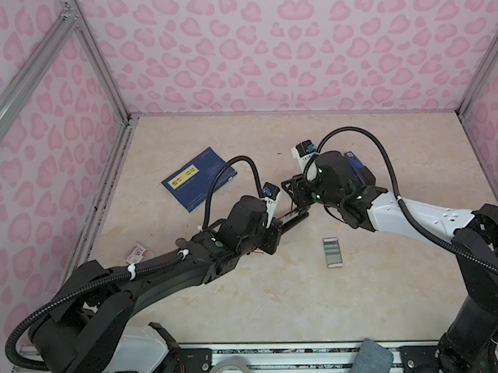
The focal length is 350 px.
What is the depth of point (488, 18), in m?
1.00
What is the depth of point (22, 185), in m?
0.78
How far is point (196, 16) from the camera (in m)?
0.99
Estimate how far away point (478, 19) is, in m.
1.01
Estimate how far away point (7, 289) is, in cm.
74.3
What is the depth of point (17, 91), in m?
0.72
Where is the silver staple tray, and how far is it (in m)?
(332, 249), 0.915 m
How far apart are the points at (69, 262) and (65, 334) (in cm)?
59.4
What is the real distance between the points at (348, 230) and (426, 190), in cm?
27.5
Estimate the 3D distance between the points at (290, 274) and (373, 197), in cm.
34.5
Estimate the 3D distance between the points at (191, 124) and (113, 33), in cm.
36.2
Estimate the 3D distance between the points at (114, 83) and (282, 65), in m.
0.55
